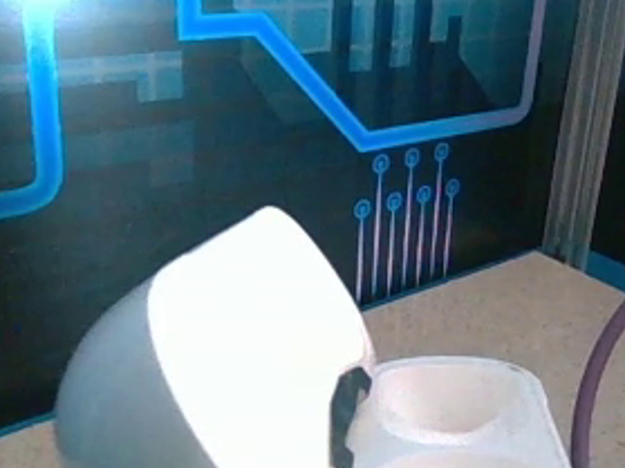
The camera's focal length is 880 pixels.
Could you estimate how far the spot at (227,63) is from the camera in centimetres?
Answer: 64.5 cm.
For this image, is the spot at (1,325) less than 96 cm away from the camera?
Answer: Yes.
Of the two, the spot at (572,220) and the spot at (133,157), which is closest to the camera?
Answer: The spot at (133,157).
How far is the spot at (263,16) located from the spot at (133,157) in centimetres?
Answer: 13.9 cm.
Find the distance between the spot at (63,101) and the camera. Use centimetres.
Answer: 58.6 cm.
